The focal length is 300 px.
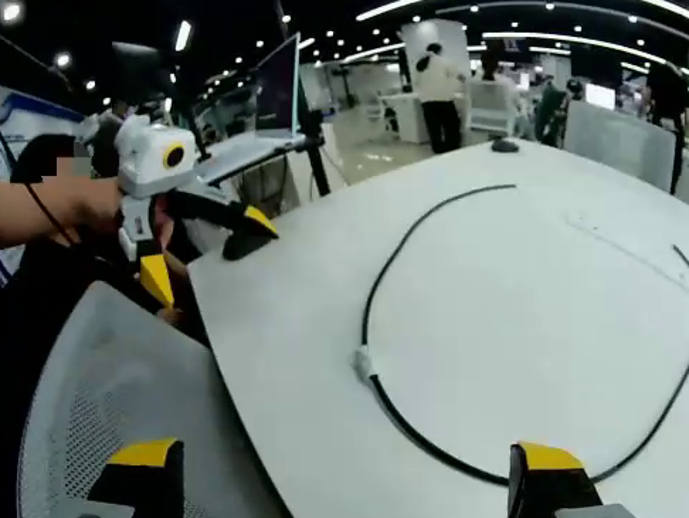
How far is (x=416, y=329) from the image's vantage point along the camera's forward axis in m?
0.305

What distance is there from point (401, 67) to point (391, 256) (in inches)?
233.19

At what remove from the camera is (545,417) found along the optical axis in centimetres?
18.6

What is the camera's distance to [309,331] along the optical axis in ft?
1.089

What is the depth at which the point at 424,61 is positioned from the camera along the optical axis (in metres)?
2.883

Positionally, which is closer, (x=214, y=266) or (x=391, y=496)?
(x=391, y=496)

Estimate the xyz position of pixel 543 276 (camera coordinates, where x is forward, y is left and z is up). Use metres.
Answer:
(0.335, -0.264, -0.013)

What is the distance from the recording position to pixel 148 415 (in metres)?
0.192

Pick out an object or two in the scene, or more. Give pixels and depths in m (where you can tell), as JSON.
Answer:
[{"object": "gland", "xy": [365, 364], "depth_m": 0.264}, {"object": "mesh chair seat", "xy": [111, 376]}]

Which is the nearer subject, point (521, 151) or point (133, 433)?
point (133, 433)

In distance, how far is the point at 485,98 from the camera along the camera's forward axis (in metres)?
2.497

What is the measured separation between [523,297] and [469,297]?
2.72 inches

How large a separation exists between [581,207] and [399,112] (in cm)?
410.9

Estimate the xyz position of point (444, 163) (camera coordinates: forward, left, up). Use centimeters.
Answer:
(77.2, -27.4, 26.8)

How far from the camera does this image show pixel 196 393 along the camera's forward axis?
0.264 meters

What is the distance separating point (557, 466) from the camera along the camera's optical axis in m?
0.060

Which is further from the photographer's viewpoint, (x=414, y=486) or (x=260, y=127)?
(x=260, y=127)

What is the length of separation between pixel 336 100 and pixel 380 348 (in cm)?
601.9
